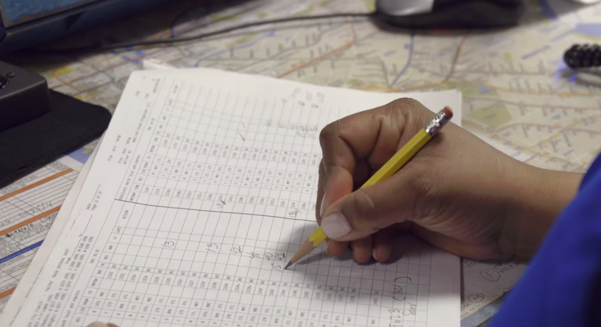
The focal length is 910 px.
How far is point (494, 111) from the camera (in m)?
0.719
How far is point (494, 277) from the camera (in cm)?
56.3
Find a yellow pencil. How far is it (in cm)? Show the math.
Pixel: (386, 172)
Opposite edges: (284, 268), (449, 109)
Span in pixels = √((449 − 284)² + (268 − 109)²) = 229 px
Real span ≈ 13.8 cm
Distance = focal length × real span / span in pixels = 910 × 13.8 / 229 = 54.8 cm
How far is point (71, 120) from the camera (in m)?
0.671
